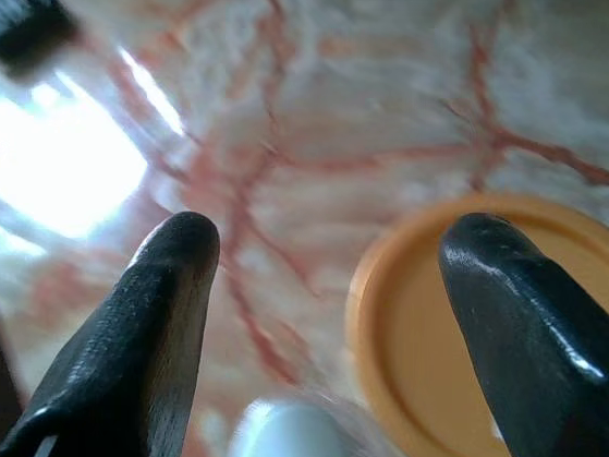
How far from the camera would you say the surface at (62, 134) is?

36.4 cm or so.

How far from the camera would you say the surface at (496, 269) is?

Somewhere near 7.8 cm.

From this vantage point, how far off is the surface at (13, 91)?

I'd estimate 40.6 cm.

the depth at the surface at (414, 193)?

It's about 27.5 cm away.

